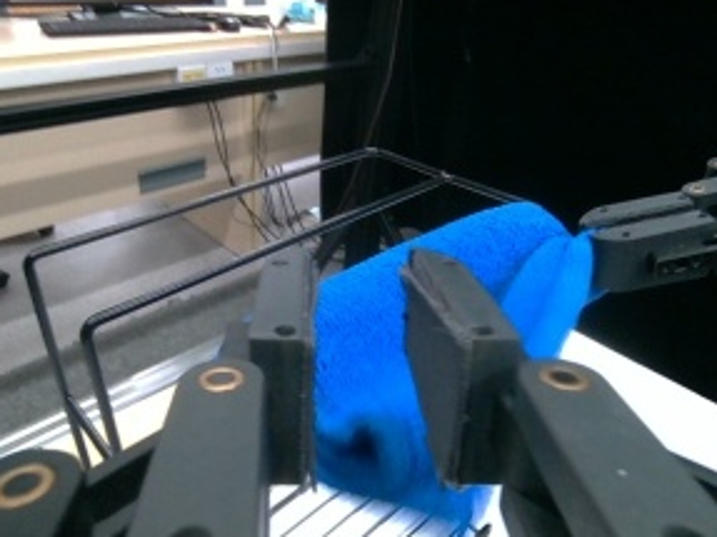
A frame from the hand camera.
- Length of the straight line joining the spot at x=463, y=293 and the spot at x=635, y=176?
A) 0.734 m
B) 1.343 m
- B) 1.343 m
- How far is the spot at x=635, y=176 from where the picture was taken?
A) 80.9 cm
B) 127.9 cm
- B) 127.9 cm
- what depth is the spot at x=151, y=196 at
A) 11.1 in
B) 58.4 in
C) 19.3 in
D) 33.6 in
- B) 58.4 in
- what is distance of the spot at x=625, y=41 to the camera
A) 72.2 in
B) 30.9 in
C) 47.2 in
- C) 47.2 in
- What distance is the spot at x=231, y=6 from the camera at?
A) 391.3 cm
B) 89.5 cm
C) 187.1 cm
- C) 187.1 cm
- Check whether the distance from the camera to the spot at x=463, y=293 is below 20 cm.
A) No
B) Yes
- B) Yes
